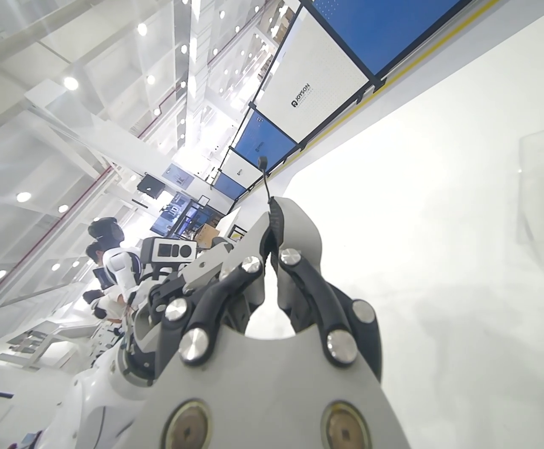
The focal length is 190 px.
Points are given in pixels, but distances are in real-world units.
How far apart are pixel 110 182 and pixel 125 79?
2.195 metres

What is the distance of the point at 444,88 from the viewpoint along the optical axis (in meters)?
0.312

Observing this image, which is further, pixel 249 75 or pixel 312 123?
pixel 249 75

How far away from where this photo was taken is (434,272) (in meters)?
0.184

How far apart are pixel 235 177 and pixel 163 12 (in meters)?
3.247

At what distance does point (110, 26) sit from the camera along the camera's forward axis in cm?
291.0

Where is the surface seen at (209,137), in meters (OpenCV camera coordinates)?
(-2.292, -2.151, 5.613)

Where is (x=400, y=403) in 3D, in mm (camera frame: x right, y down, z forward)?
(93, 157, 154)

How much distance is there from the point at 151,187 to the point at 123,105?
5.775 feet

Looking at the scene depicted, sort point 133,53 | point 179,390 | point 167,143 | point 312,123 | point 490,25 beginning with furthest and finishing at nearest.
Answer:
point 167,143, point 133,53, point 312,123, point 490,25, point 179,390

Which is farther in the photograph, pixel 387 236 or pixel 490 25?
pixel 490 25

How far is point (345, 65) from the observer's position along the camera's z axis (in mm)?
2118

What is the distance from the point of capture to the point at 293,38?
2.107 m

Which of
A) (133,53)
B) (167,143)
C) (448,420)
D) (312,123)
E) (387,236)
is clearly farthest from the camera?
(167,143)

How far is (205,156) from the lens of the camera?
5691 millimetres

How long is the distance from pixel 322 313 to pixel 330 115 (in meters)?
3.023

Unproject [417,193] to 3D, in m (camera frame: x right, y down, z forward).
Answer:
(0.172, -0.022, 0.247)

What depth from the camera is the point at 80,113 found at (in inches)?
121.16

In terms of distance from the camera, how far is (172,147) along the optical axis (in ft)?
17.769

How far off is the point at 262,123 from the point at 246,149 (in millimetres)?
831

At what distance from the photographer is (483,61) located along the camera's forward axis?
272 millimetres

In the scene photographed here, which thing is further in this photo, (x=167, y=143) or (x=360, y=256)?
(x=167, y=143)

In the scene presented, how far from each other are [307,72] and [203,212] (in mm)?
3283
